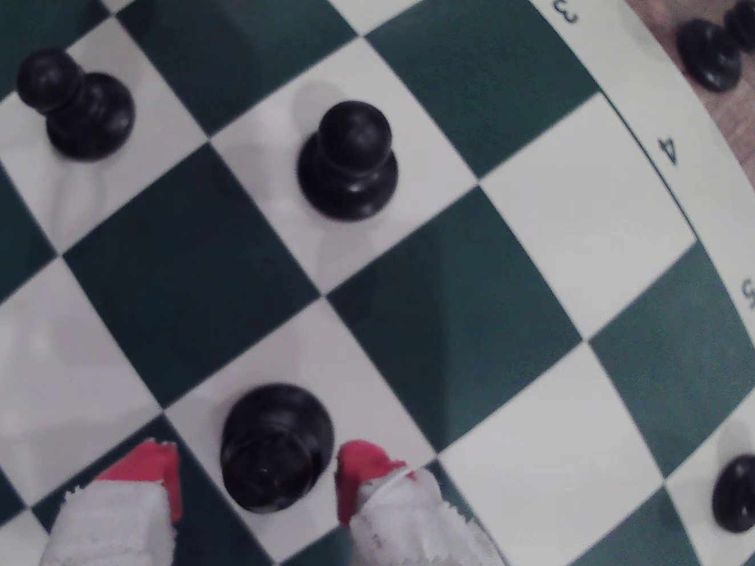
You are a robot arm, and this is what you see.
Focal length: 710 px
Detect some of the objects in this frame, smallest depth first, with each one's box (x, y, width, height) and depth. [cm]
1. black chess piece: [220, 384, 115, 129]; 10.5 cm
2. black chess piece: [297, 101, 101, 120]; 10.6 cm
3. black chess piece: [677, 19, 65, 73]; 11.6 cm
4. black chess piece: [17, 48, 118, 114]; 12.3 cm

